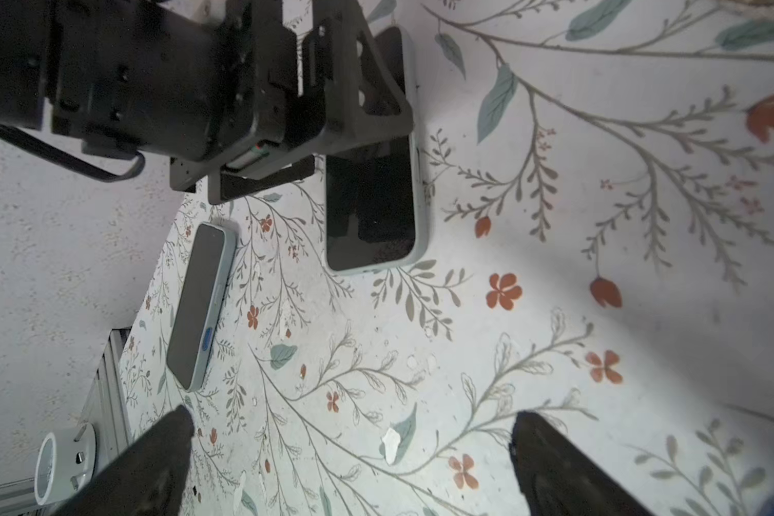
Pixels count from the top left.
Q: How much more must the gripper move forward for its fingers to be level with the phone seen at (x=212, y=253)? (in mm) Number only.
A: 234
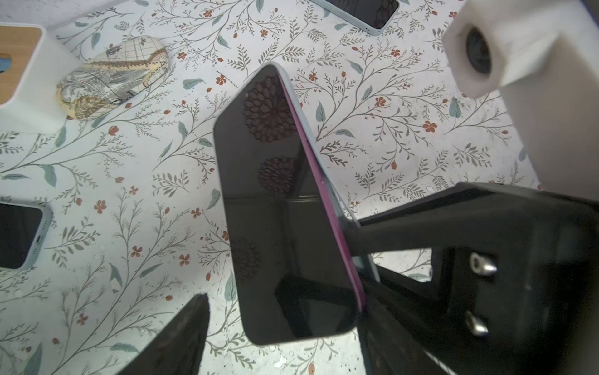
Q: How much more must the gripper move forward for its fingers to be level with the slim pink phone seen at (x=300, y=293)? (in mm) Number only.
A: 7
